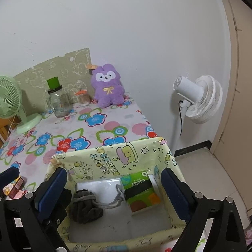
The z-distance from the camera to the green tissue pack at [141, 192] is 0.185 metres.
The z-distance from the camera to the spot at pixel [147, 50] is 0.577 metres.
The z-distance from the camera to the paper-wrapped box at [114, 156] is 0.202 metres.
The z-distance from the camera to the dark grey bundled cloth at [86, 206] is 0.163 metres.
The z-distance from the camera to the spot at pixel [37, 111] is 0.607 metres.
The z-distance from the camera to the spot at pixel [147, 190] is 0.187 metres.
